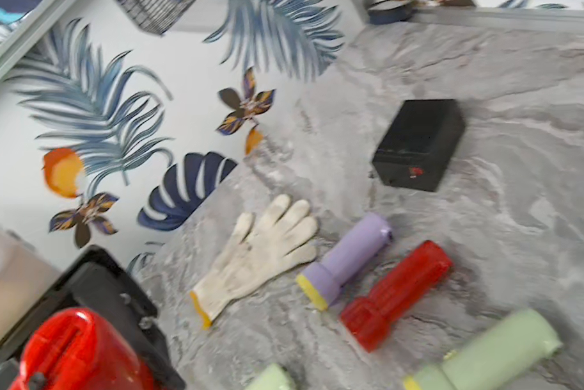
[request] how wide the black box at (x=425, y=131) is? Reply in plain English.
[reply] That'd be about 7.9 cm.
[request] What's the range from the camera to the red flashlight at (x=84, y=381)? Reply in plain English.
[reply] The depth is 14.9 cm.
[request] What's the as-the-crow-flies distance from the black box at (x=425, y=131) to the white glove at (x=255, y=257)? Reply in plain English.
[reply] About 27.5 cm, straight-line.
